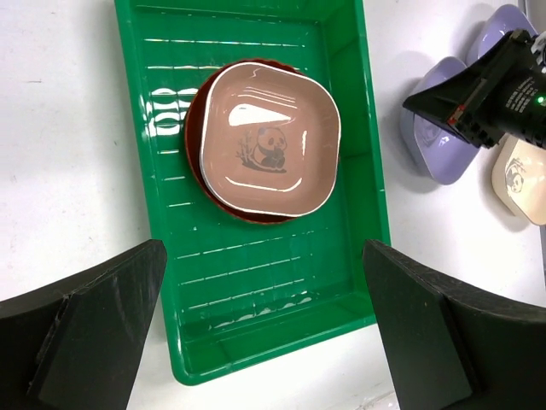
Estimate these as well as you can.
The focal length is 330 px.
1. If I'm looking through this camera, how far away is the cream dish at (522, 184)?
54.1 cm
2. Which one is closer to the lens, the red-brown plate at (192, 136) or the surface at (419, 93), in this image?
The red-brown plate at (192, 136)
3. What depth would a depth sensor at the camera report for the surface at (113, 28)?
31.6 cm
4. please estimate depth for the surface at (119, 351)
10.7 cm
